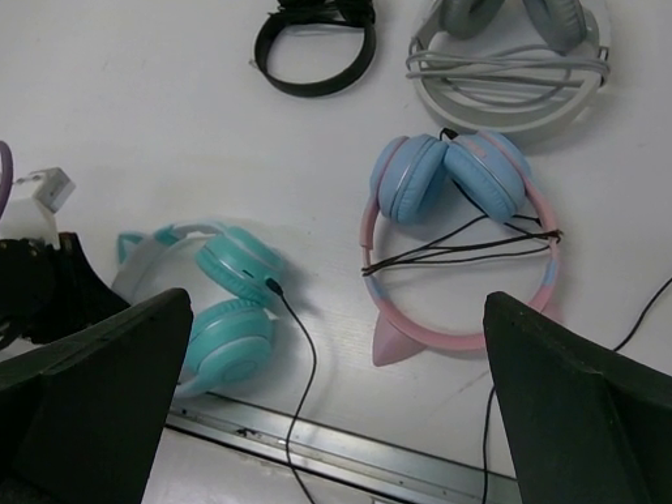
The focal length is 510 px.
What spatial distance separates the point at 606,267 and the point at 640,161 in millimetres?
111

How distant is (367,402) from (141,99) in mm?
482

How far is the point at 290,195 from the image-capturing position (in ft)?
1.84

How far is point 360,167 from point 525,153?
16.9 centimetres

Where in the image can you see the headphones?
[221,304]

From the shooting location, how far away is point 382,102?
56.5 centimetres

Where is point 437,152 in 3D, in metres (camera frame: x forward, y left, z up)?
(0.451, -0.091, 0.089)

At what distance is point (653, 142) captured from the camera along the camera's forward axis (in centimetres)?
46.9

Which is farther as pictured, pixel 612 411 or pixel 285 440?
pixel 285 440

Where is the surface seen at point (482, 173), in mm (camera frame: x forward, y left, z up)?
(430, -125, 67)

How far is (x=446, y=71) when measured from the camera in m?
0.52

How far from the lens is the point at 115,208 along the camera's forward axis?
624 millimetres

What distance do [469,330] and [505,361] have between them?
34.6 centimetres

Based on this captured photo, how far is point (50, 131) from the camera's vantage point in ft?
2.29

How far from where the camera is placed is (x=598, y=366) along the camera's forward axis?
87 mm

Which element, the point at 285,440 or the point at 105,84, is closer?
the point at 285,440

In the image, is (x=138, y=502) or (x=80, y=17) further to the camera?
(x=80, y=17)

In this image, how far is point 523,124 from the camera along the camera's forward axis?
47.0cm
